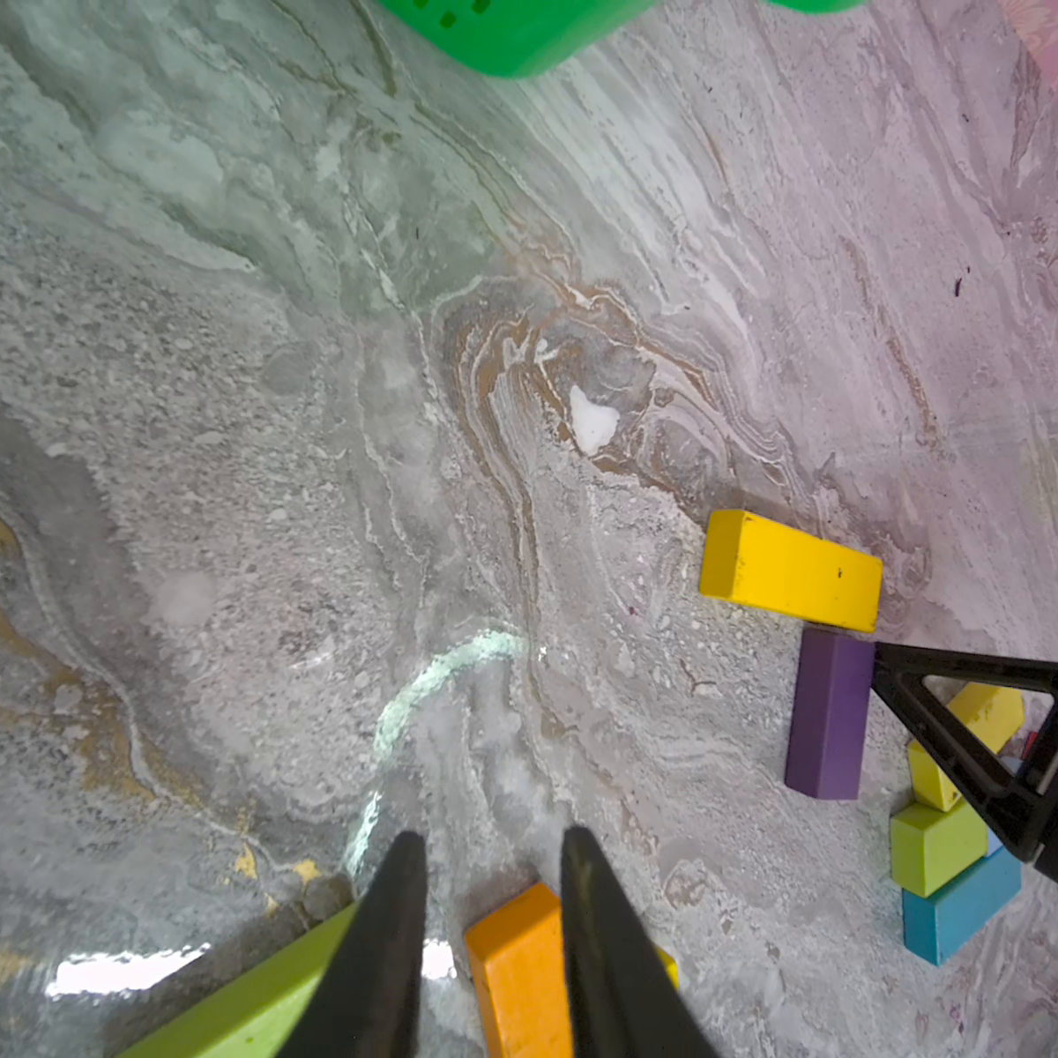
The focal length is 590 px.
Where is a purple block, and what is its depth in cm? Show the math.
Pixel: (833, 670)
Endpoints: (793, 710), (866, 719)
Size in the image = √((866 - 793)² + (719 - 710)²) = 74 px
Physical size ≈ 3.0 cm
Distance = focal length × physical size / size in the image = 590 × 3.0 / 74 = 23.9 cm
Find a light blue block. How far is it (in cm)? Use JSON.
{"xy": [945, 916], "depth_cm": 27.7}
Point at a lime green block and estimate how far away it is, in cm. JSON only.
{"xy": [939, 843], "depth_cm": 27.3}
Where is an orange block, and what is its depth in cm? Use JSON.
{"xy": [516, 953], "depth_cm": 16.1}
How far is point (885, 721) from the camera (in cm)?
27.9
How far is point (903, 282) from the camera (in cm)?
28.5
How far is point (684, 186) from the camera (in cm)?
21.2
